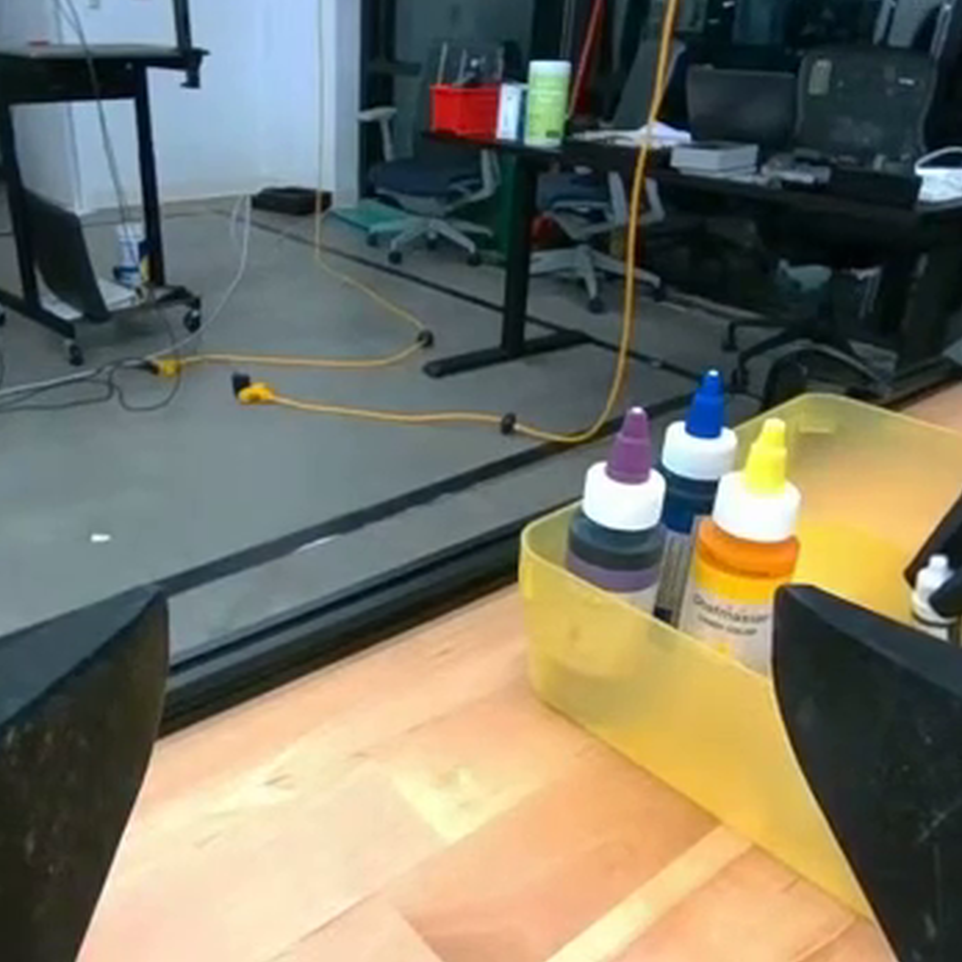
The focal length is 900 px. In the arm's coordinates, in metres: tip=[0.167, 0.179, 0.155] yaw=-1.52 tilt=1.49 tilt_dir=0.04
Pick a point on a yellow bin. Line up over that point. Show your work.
Yellow bin: pixel (677, 705)
Where the gripper would land: below the image
Gap right in the image ≈ 0.091 m
Gap up in the image ≈ 0.148 m
Image right, in the arm's axes = (cos(yaw), sin(yaw)) = (cos(-1.52), sin(-1.52)) = (0.051, -0.999)
Image up, in the arm's axes = (-sin(yaw), cos(yaw)) = (0.999, 0.051)
Move = gap right · image right + gap up · image up = 0.091 · (0.051, -0.999) + 0.148 · (0.999, 0.051) = (0.152, -0.083) m
New position = tip + move = (0.167, 0.179) + (0.152, -0.083) = (0.319, 0.096) m
Distance to move = √(0.152² + (-0.083)²) = 0.173 m
Already lined up (within 0.02 m)? 0.173 ≥ 0.02, so no
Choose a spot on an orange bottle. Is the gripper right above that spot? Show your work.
Orange bottle: pixel (747, 547)
Where the gripper would land: below the image
Gap right in the image ≈ 0.113 m
Gap up in the image ≈ 0.173 m
Image right, in the arm's axes = (cos(yaw), sin(yaw)) = (cos(-1.52), sin(-1.52)) = (0.051, -0.999)
Image up, in the arm's axes = (-sin(yaw), cos(yaw)) = (0.999, 0.051)
Move = gap right · image right + gap up · image up = 0.113 · (0.051, -0.999) + 0.173 · (0.999, 0.051) = (0.179, -0.104) m
New position = tip + move = (0.167, 0.179) + (0.179, -0.104) = (0.346, 0.075) m
Distance to move = √(0.179² + (-0.104)²) = 0.207 m
Lined up (within 0.02 m)? 0.207 ≥ 0.02, so no
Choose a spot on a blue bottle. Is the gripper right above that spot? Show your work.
Blue bottle: pixel (697, 464)
Where the gripper would land: below the image
Gap right in the image ≈ 0.109 m
Gap up in the image ≈ 0.223 m
Image right, in the arm's axes = (cos(yaw), sin(yaw)) = (cos(-1.52), sin(-1.52)) = (0.051, -0.999)
Image up, in the arm's axes = (-sin(yaw), cos(yaw)) = (0.999, 0.051)
Move = gap right · image right + gap up · image up = 0.109 · (0.051, -0.999) + 0.223 · (0.999, 0.051) = (0.228, -0.098) m
New position = tip + move = (0.167, 0.179) + (0.228, -0.098) = (0.395, 0.081) m
Distance to move = √(0.228² + (-0.098)²) = 0.248 m
Lined up (within 0.02 m)? 0.248 ≥ 0.02, so no
